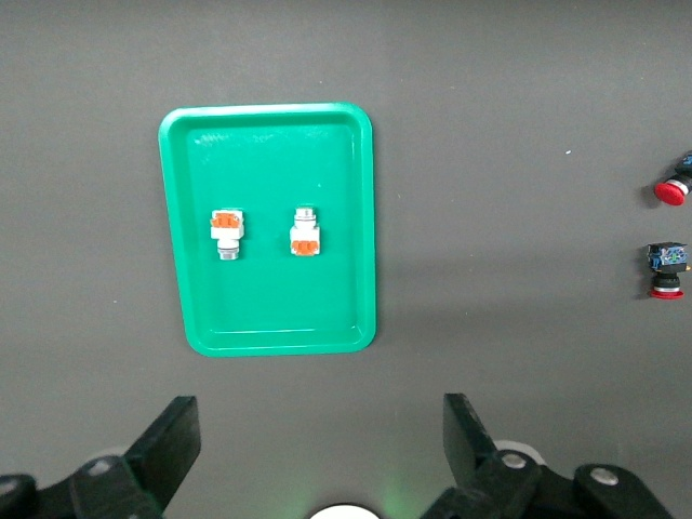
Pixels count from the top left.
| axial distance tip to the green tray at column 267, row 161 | 40.1 cm |
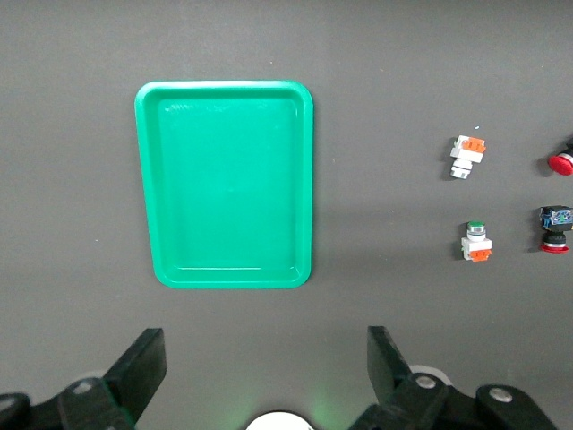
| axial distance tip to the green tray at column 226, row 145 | 40.2 cm |
